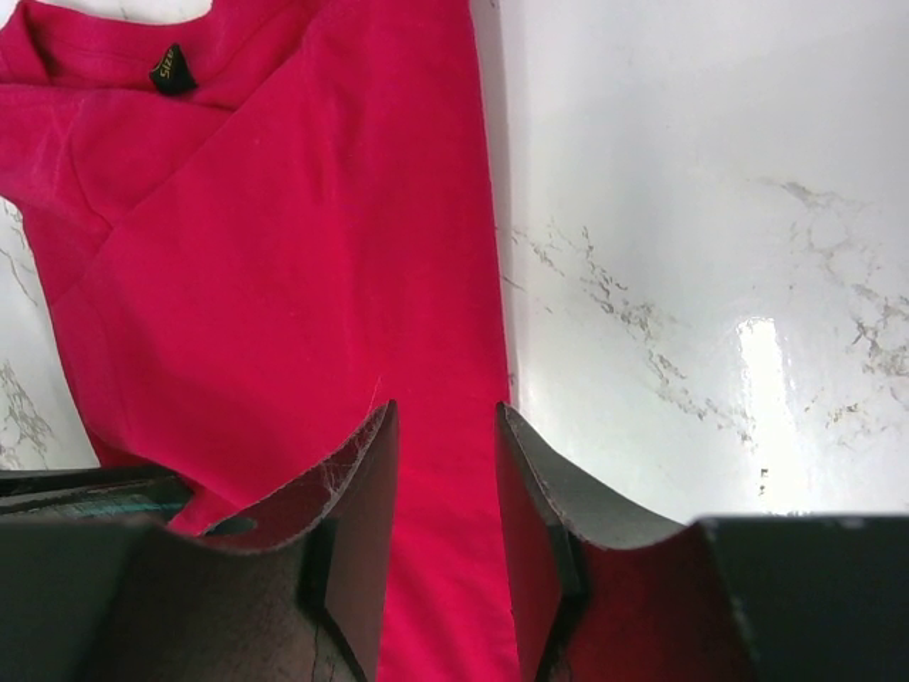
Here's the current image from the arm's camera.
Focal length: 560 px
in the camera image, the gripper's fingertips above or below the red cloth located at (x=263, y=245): below
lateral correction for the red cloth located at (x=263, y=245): left
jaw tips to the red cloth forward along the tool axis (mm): 82
